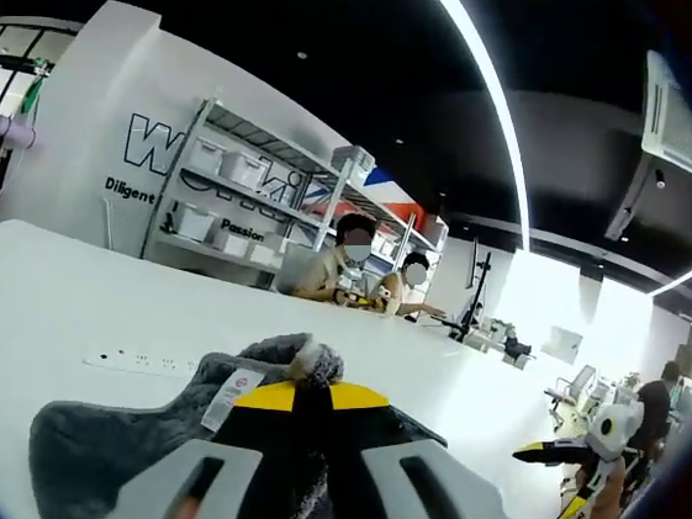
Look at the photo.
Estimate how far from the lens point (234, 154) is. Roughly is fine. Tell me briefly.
In camera coordinates, point (234, 154) has a depth of 1.8 m.
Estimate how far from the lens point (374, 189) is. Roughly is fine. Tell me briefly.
In camera coordinates, point (374, 189) has a depth of 4.3 m.
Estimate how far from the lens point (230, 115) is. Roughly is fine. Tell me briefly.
In camera coordinates, point (230, 115) has a depth of 1.8 m.
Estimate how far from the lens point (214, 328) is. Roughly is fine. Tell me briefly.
In camera coordinates, point (214, 328) has a depth of 0.5 m.
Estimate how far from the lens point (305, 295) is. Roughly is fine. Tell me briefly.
In camera coordinates, point (305, 295) has a depth of 1.6 m.
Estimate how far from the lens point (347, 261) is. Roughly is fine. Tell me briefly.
In camera coordinates, point (347, 261) has a depth of 1.7 m.
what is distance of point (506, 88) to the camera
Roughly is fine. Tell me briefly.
Measured from the camera, point (506, 88) is 1.7 m away.
